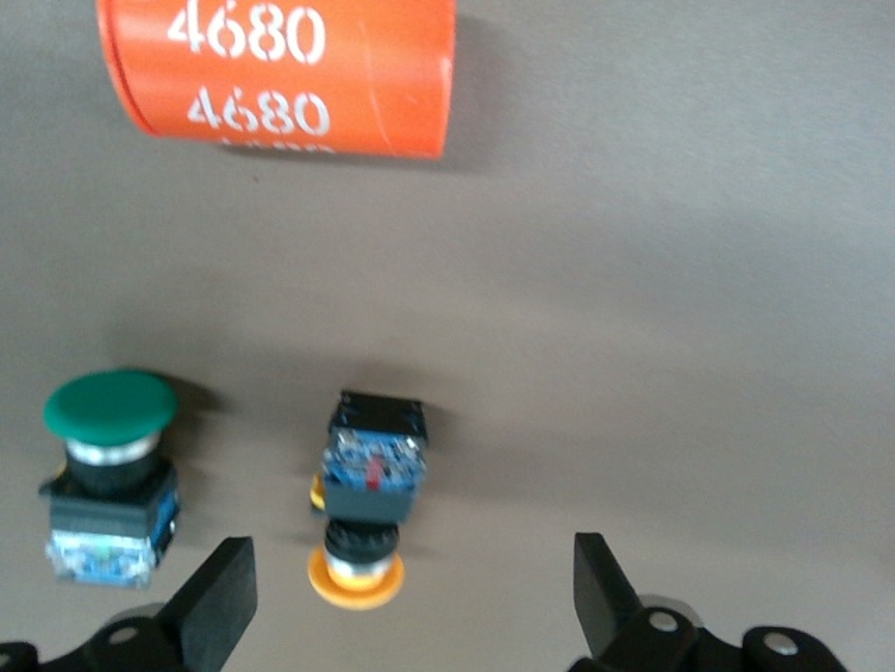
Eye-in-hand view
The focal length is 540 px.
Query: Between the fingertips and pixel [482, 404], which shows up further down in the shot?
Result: the fingertips
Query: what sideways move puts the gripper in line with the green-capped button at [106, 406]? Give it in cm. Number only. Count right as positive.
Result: -10.7
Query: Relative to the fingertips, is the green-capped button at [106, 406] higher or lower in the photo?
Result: higher
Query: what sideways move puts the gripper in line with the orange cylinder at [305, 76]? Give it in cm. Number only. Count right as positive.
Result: -2.5
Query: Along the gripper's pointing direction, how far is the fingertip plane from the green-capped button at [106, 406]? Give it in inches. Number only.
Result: 0.9
